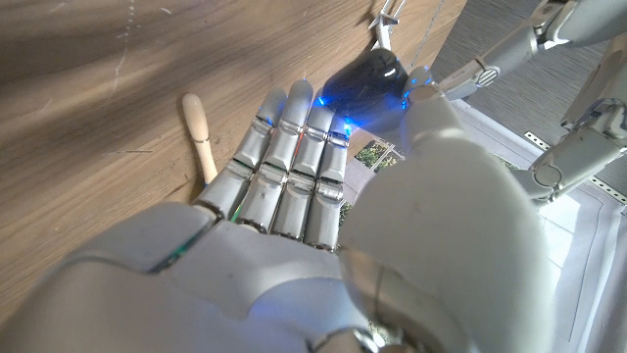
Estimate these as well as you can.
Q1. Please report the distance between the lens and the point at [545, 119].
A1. 161.5 cm.

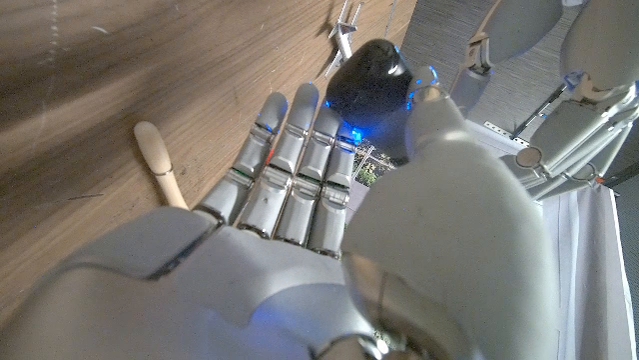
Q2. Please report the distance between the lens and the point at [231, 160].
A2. 30.6 cm.

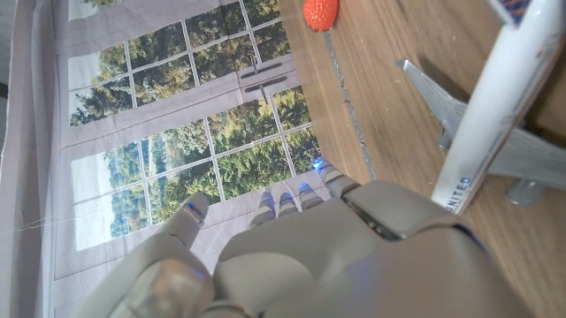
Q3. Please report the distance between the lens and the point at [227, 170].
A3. 53.8 cm.

